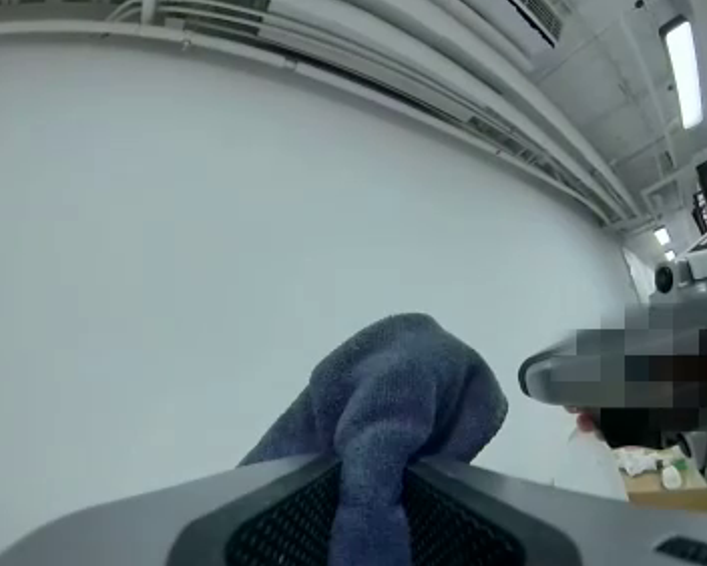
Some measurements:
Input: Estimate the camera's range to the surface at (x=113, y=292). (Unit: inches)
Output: Maybe 23.2 inches.
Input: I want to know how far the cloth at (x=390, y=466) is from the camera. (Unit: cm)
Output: 8.9 centimetres from the camera.
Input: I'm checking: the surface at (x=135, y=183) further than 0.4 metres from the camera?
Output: yes
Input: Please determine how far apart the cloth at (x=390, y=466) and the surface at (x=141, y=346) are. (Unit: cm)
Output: The distance is about 69.0 centimetres.
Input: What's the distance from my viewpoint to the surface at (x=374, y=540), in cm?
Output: Maybe 8.4 centimetres.
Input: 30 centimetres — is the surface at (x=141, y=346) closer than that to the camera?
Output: no
